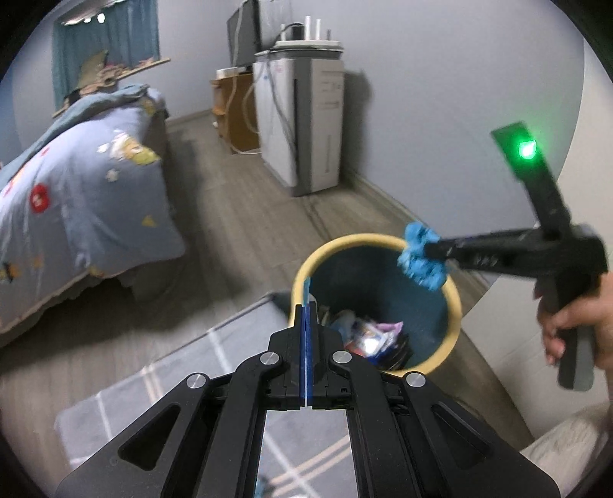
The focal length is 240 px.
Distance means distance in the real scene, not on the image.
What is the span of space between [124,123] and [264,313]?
636mm

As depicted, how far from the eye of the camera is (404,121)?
629 millimetres

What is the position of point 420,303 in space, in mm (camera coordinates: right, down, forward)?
(217, 98, 409)

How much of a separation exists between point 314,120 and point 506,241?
817 millimetres

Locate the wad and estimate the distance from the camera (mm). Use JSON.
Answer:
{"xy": [419, 264], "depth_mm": 228}

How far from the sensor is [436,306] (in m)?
0.355

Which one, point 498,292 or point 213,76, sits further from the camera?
point 213,76

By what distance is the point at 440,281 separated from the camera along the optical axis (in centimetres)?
21.2

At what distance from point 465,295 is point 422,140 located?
50.3cm

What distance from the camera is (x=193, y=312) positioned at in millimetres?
596

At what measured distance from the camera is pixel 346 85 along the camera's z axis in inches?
30.30

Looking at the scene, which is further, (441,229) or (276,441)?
(441,229)

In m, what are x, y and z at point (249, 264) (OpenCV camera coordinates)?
(-0.178, 0.036, 0.720)

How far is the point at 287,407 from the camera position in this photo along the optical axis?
2.71 inches

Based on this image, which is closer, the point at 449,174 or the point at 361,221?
the point at 449,174

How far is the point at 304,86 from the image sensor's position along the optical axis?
65.5 centimetres

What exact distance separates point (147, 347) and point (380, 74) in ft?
3.659

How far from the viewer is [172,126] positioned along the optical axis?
2.134m
